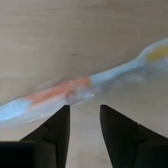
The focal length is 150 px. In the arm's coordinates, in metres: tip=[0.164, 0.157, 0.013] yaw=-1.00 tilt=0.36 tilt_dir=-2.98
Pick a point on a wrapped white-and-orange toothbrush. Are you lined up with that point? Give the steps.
Wrapped white-and-orange toothbrush: pixel (74, 91)
Where the gripper would land: (86, 94)
Gap right in the image ~ -0.010 m
Gap up in the image ~ 0.001 m
Image right, in the arm's axes = (cos(yaw), sin(yaw)) = (cos(-1.00), sin(-1.00)) = (0.540, -0.841)
Image up, in the arm's axes = (-sin(yaw), cos(yaw)) = (0.841, 0.540)
Move = gap right * image right + gap up * image up = -0.010 * (0.540, -0.841) + 0.001 * (0.841, 0.540) = (-0.005, 0.009) m
Goal = tip + move = (0.164, 0.157) + (-0.005, 0.009) = (0.159, 0.166) m
Length of the move = sqrt((-0.005)**2 + 0.009**2) = 0.010 m
Lined up (within 0.02 m)? 0.010 < 0.02, so yes
